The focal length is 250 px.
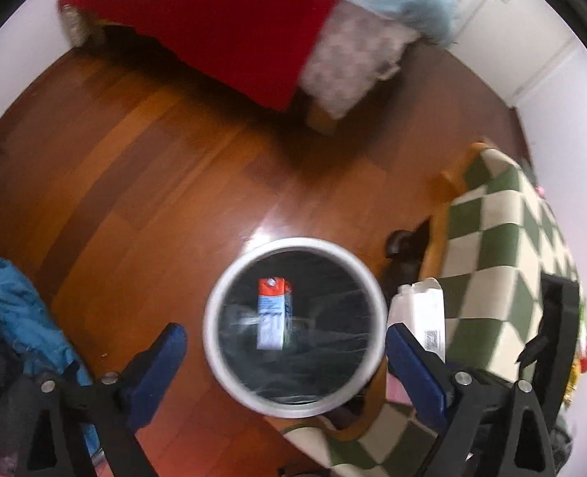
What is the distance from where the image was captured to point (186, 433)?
428mm

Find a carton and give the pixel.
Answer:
(272, 313)

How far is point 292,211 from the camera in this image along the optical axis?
65.1cm

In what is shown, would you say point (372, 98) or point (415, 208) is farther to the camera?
point (372, 98)

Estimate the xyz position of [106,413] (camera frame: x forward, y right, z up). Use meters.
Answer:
(0.043, -0.052, -0.048)

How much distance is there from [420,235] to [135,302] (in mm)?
694

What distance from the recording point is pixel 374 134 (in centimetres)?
81.3

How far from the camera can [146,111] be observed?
0.655 metres

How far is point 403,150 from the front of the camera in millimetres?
826

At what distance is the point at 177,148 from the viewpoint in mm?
637

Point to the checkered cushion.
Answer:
(505, 254)

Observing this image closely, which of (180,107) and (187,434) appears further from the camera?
(180,107)

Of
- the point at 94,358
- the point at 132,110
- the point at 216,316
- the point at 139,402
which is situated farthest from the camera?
the point at 132,110

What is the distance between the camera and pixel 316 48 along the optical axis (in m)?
0.445

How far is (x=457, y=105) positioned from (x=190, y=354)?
1.735 m

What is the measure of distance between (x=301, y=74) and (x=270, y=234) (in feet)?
1.337

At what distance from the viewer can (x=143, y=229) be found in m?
0.552

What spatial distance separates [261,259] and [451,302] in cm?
28.0

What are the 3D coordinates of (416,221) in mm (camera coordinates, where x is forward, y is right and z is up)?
(740, 393, 58)

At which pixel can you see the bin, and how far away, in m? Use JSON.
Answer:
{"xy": [217, 295], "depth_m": 0.293}
